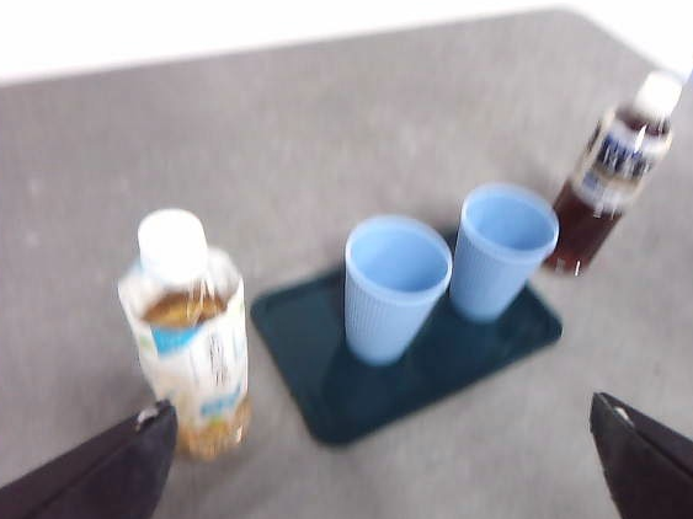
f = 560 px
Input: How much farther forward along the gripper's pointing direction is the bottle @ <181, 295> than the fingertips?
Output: Around 172 millimeters
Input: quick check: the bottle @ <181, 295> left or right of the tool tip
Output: Left
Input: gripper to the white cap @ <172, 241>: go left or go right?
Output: Left
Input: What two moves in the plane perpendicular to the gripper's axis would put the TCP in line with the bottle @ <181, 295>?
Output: 110 millimeters to the left and 42 millimeters down
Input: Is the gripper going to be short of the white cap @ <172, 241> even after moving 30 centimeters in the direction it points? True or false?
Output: False
